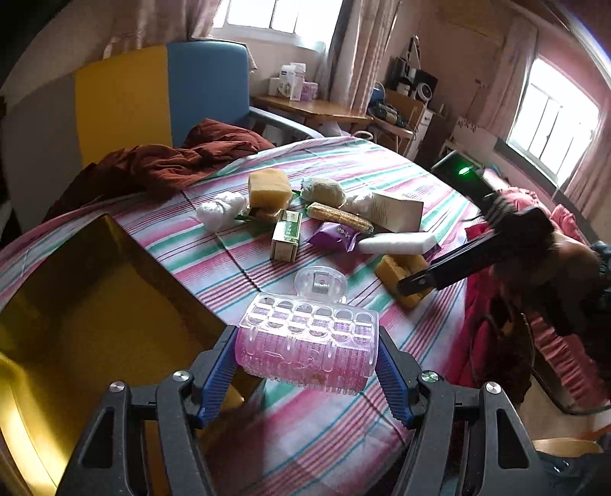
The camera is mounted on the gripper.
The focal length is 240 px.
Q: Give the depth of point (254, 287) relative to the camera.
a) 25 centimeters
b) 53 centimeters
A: a
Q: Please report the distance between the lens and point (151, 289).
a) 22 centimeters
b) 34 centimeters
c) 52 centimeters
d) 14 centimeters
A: a
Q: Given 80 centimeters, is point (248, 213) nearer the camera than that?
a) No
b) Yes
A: b
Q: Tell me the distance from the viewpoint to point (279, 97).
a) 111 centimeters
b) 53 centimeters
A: a
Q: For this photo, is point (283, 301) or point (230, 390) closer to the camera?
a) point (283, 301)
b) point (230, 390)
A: a
